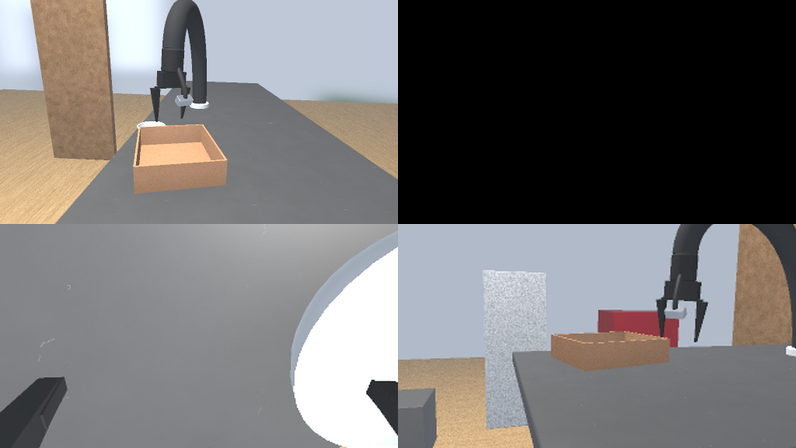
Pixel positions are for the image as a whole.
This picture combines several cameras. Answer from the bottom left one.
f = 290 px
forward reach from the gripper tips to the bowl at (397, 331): 3.7 centimeters
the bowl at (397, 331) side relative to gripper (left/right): right
